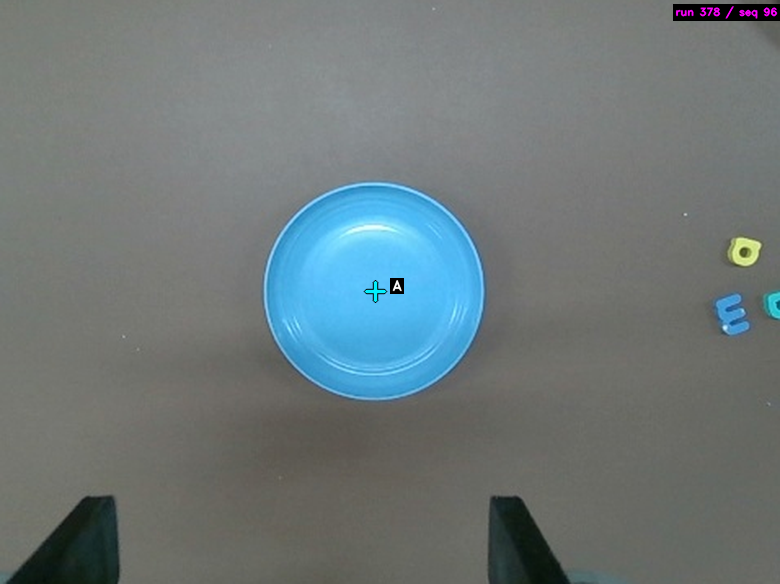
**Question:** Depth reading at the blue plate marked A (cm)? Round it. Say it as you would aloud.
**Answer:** fifty-eight centimetres

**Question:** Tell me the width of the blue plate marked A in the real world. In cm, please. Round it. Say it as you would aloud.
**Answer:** twenty centimetres

